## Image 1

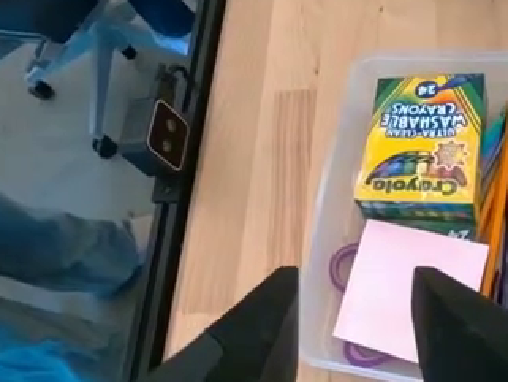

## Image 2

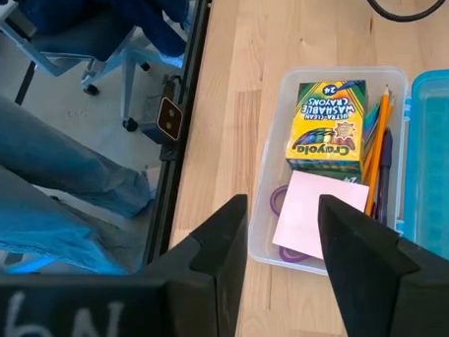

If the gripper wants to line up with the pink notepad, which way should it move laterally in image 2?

right

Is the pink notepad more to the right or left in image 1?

right

